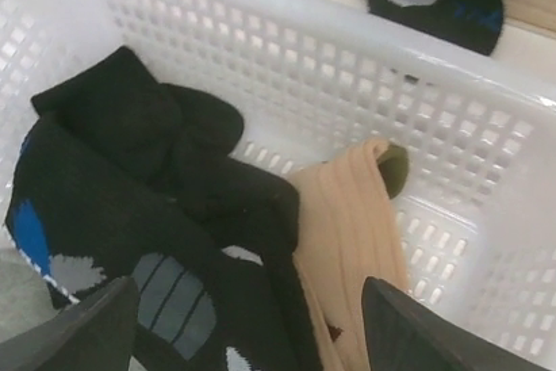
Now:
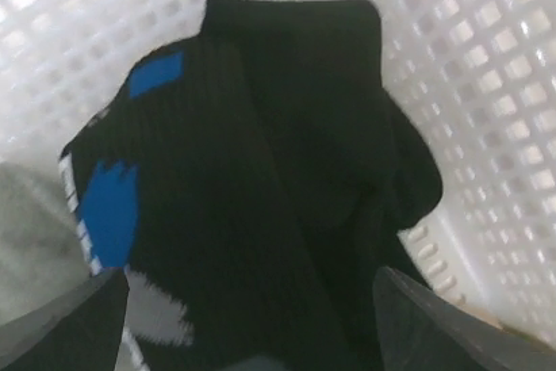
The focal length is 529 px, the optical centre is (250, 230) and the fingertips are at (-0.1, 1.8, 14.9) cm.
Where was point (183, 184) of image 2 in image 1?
[52, 190]
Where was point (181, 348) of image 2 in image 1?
[102, 283]
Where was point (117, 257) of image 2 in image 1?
[43, 254]
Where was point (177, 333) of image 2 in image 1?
[95, 277]
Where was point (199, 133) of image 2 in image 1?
[47, 159]
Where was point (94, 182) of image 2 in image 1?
[16, 222]
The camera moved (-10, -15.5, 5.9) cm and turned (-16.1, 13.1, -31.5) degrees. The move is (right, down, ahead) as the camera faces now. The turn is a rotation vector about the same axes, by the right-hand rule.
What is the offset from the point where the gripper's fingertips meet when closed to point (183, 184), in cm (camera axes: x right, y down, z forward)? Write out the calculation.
In image 1: (52, 190)
Lens distortion: small
Corrected for the turn = (52, 190) rotated by (16.1, -13.1, 31.5) degrees = (-15, -136)
Disparity in y = -136 − 184 = -320 px
Pixels from centre = -136 − 230 = -366 px
Depth = (focal length × move down − pixels from centre × move ahead) / disparity = (529 × (-15.5) − (-366) × 5.9) / (-320) = (-8199.5 − (-2159.4)) / (-320) = -6040.1 / (-320) = 18.9 cm
Right of the camera = (x − centre x) × depth / focal length = (183 − 250) × 18.9 / 529 = -2.4 cm
Down from the camera = (y − centre y) × depth / focal length = (184 − 230) × 18.9 / 529 = -1.6 cm
Offset = (right, down, depth) − fingertips = (-2.4, -1.6, 18.9) − (-0.1, 1.8, 14.9) = (-2.3, -3.4, 4.0) cm
Between the fingers? no
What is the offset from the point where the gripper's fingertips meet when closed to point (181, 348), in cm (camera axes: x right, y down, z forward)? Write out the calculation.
In image 1: (102, 283)
Lens distortion: small
Corrected for the turn = (102, 283) rotated by (16.1, -13.1, 31.5) degrees = (-6, 4)
Disparity in y = 4 − 348 = -344 px
Pixels from centre = 4 − 230 = -226 px
Depth = (focal length × move down − pixels from centre × move ahead) / disparity = (529 × (-15.5) − (-226) × 5.9) / (-344) = (-8199.5 − (-1333.4)) / (-344) = -6866.1 / (-344) = 20.0 cm
Right of the camera = (x − centre x) × depth / focal length = (181 − 250) × 20.0 / 529 = -2.6 cm
Down from the camera = (y − centre y) × depth / focal length = (348 − 230) × 20.0 / 529 = 4.5 cm
Offset = (right, down, depth) − fingertips = (-2.6, 4.5, 20.0) − (-0.1, 1.8, 14.9) = (-2.5, 2.7, 5.1) cm
Between the fingers? no
